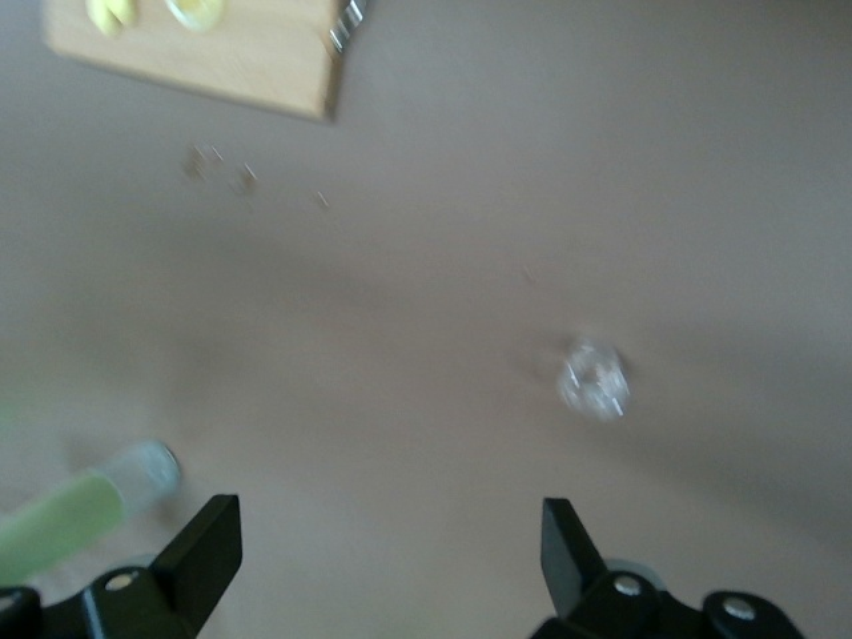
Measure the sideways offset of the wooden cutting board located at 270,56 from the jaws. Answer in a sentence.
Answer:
With respect to the gripper tips, the lateral displacement of the wooden cutting board located at 270,56 is 13cm left.
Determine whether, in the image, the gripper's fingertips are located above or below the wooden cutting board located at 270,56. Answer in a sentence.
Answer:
In the image, the gripper's fingertips are below the wooden cutting board located at 270,56.
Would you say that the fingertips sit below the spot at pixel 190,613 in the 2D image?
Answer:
No.
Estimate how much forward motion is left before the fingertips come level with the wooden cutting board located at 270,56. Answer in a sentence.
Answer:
Depth-wise, along the approach, the wooden cutting board located at 270,56 lies in front of the fingers by 33cm.
